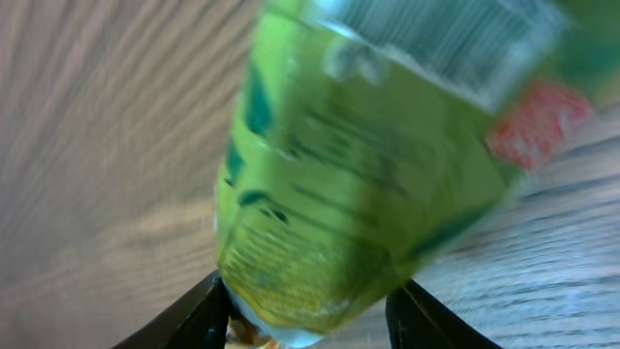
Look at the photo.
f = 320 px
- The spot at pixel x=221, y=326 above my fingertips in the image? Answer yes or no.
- no
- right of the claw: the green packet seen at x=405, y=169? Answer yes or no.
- yes
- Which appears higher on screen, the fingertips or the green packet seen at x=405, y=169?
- the green packet seen at x=405, y=169
